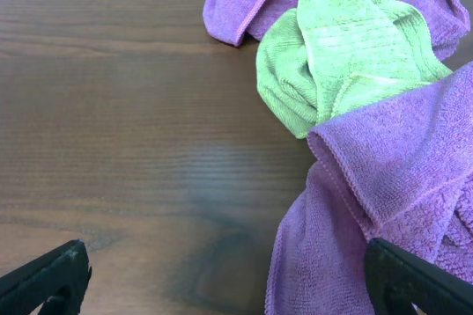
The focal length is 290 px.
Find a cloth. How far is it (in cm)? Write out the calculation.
Location: (344, 55)
Edge pixels: (257, 88), (422, 17)
Apparent span = sqrt((422 - 257)^2 + (88 - 17)^2) = 180 px
True span ≈ 14.4 cm
Depth = focal length * true span / apparent span = 290 * 14.4 / 180 = 23.2 cm
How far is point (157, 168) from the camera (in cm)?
21.4
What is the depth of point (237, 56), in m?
0.280
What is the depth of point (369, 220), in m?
0.157
